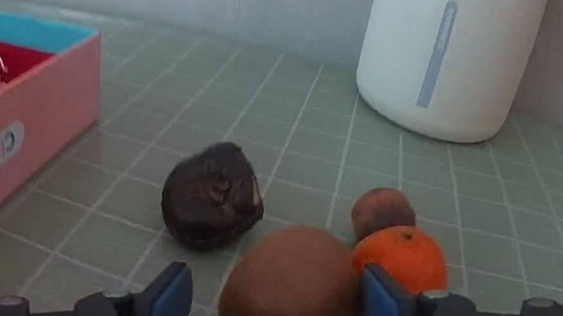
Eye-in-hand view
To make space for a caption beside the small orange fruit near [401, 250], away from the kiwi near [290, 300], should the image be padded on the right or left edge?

Right

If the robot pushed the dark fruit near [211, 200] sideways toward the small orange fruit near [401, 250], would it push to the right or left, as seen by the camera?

Right

